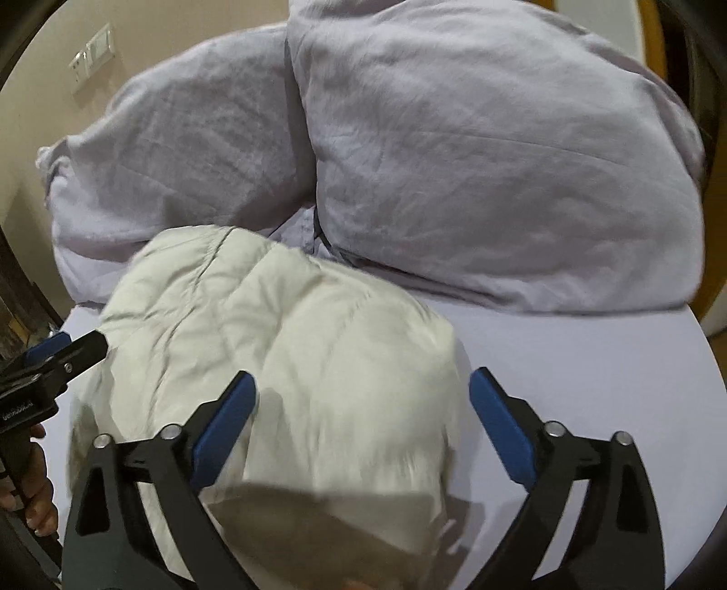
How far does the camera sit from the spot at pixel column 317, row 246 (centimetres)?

30.5

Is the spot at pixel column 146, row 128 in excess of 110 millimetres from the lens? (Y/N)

Y

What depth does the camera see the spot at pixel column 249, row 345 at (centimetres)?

13.8

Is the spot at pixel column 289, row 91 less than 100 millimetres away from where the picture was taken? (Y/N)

N

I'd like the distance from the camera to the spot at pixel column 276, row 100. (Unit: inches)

9.0

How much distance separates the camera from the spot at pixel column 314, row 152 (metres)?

0.255

